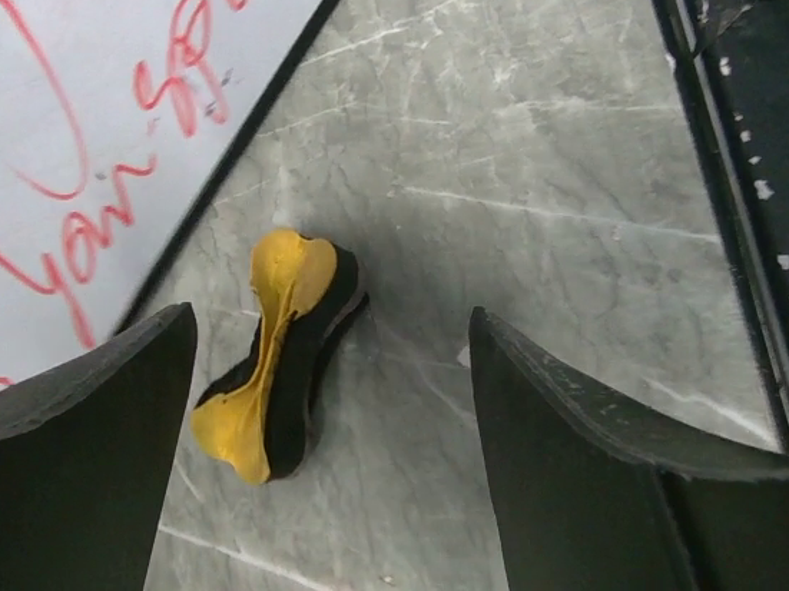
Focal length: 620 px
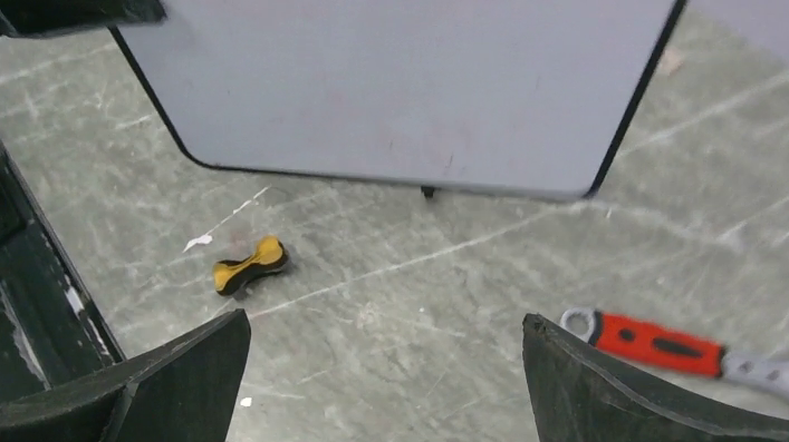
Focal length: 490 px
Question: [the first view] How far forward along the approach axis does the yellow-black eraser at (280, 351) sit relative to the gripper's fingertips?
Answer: 9 mm

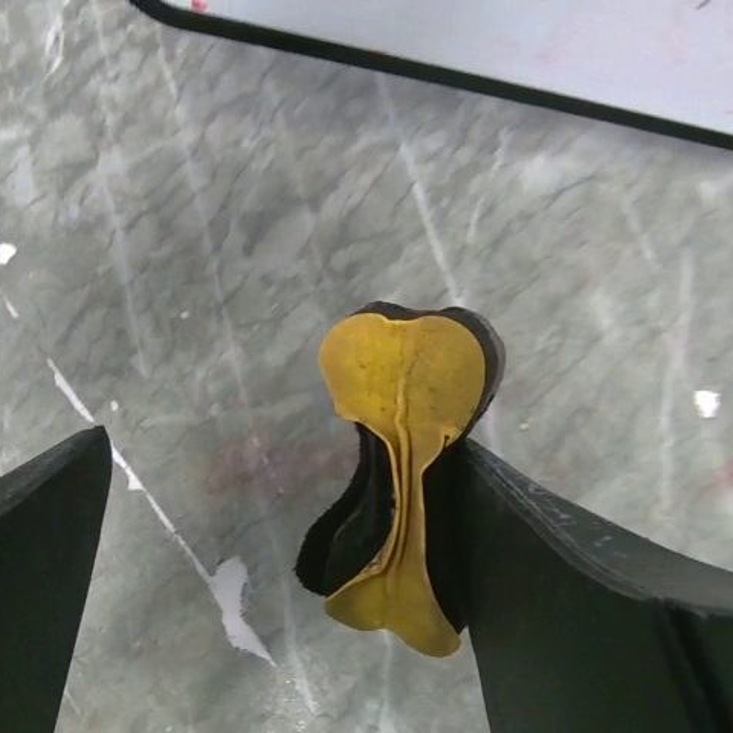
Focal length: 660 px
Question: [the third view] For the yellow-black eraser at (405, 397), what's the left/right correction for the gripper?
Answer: Right 25 mm

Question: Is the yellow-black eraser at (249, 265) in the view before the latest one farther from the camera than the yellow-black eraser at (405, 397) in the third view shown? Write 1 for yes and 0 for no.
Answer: 1

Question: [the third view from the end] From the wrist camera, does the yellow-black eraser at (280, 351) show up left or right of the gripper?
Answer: Left

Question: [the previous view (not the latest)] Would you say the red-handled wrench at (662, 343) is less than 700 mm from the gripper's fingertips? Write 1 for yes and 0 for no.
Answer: 1

